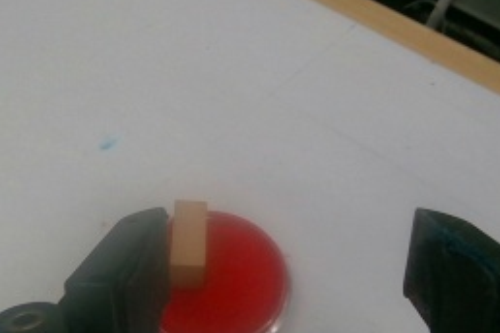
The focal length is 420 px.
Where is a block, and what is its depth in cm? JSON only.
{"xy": [188, 242], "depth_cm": 18.3}
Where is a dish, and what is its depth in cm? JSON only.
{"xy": [237, 285], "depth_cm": 20.1}
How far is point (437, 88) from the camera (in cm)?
35.2
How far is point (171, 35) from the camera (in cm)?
33.2
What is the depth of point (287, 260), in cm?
23.1
